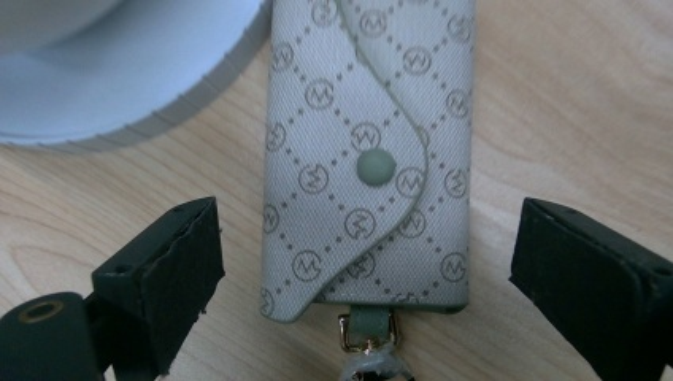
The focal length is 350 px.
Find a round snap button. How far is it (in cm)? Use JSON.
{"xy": [376, 164], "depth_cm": 9.5}
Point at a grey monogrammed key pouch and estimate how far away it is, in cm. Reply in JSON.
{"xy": [370, 83], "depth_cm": 9.6}
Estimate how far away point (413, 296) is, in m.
0.10
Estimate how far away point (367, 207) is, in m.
0.10
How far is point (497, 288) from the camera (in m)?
0.12
